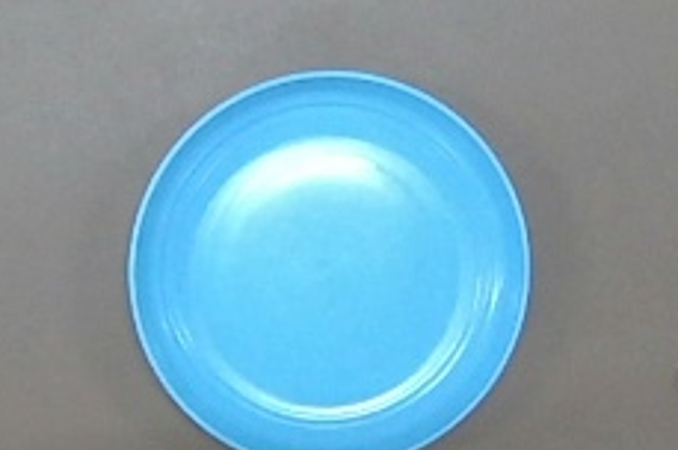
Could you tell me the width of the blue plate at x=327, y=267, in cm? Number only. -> 19.8
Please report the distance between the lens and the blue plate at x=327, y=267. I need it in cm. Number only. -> 58.5
